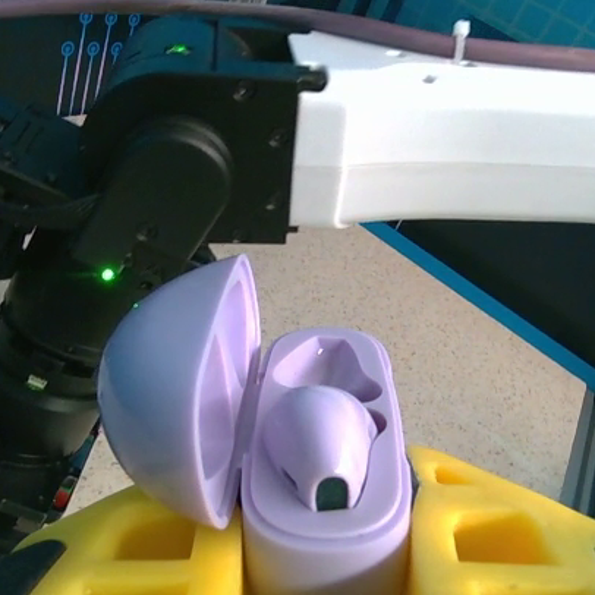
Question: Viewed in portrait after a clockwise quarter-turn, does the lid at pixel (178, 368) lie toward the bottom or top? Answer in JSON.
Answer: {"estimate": "top"}

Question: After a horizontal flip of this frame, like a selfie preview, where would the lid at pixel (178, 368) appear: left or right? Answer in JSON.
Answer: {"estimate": "right"}

